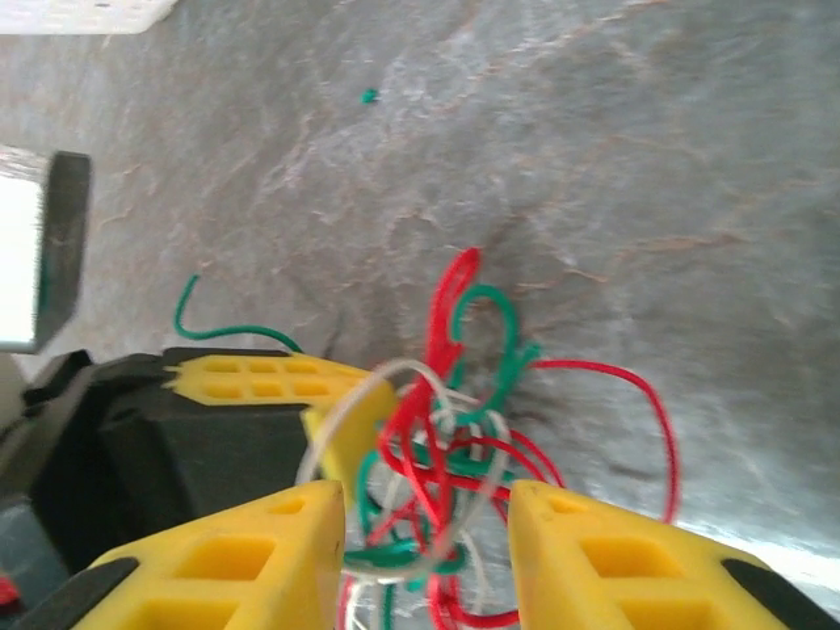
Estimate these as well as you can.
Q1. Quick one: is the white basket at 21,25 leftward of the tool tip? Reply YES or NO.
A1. YES

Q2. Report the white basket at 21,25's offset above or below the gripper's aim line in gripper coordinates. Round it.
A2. 3in up.

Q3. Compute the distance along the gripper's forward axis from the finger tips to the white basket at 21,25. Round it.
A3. Approximately 7in.

